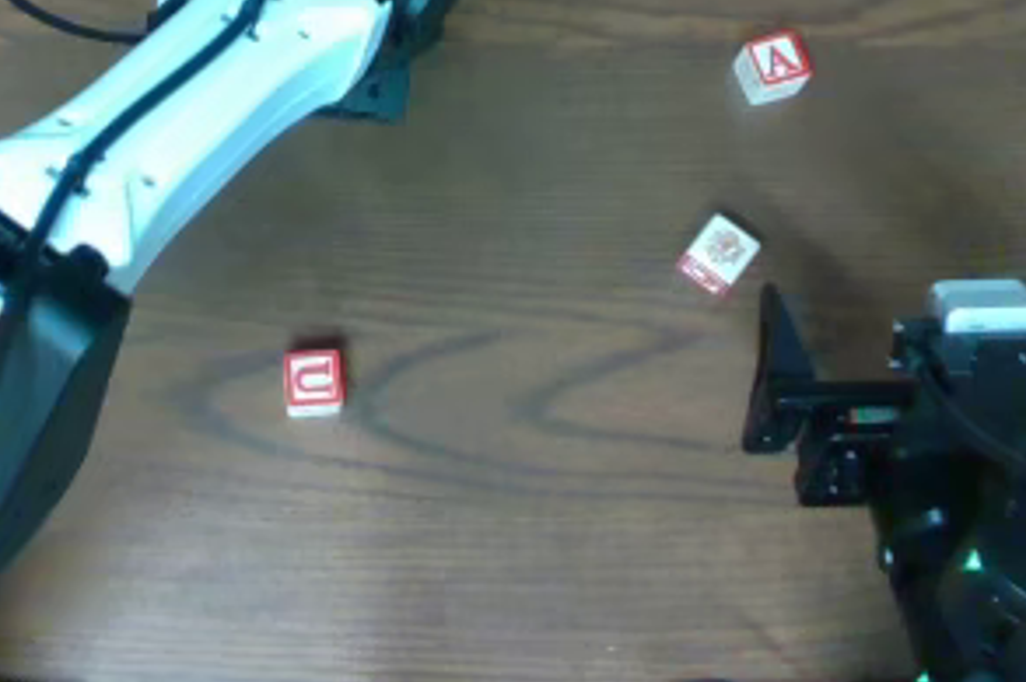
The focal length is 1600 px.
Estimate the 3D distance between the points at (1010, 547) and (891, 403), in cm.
11.7
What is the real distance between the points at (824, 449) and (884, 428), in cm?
2.7
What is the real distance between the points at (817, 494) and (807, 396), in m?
0.059
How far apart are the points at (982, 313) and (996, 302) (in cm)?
2.1
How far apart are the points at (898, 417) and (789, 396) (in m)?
0.046
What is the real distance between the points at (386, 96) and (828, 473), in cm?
27.2
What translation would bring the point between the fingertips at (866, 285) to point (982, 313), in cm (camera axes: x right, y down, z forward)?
5.4, 1.3, -0.6
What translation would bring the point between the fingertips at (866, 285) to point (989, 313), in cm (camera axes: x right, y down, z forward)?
5.0, 1.1, -2.4
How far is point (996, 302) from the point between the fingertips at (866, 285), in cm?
5.9
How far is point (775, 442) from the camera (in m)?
0.735
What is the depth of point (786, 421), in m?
0.721
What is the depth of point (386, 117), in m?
0.796
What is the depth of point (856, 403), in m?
0.699
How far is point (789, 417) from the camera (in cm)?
71.9
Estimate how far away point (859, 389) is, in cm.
70.4
